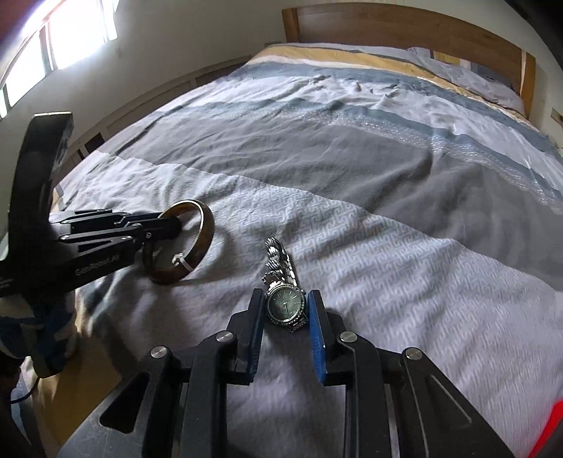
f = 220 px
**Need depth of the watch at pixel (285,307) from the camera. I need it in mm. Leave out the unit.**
118

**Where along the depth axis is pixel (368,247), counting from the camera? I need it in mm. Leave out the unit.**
140

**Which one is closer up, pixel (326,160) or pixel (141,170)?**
pixel (326,160)

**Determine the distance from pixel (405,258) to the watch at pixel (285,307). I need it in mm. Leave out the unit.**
85

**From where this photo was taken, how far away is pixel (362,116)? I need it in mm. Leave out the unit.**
284

